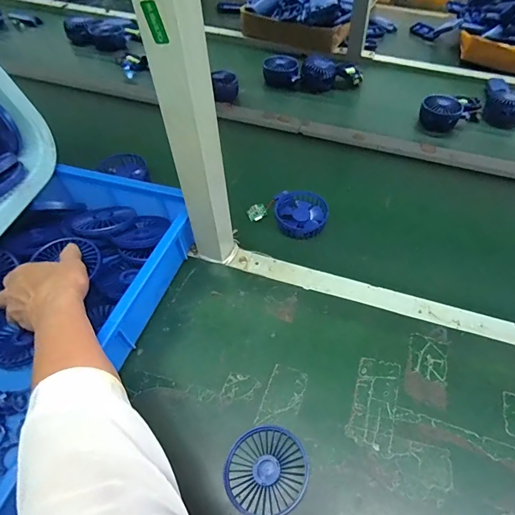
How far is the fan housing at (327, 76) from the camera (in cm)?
89.2
